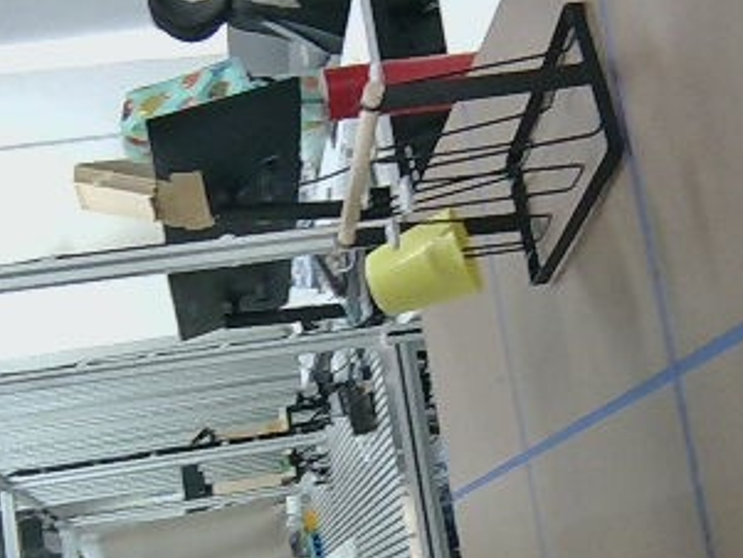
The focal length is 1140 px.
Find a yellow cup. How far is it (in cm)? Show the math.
Position in the image: (415, 272)
Edge pixels: (369, 282), (465, 250)
Size in the image = √((465 − 369)² + (282 − 250)²) = 101 px
Physical size ≈ 8.5 cm
Distance from the camera = focal length × physical size ÷ size in the image = 1140 × 8.5 ÷ 101 = 95.9 cm
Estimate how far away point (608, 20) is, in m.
0.808
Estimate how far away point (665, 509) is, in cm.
84.3
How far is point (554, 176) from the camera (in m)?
0.966
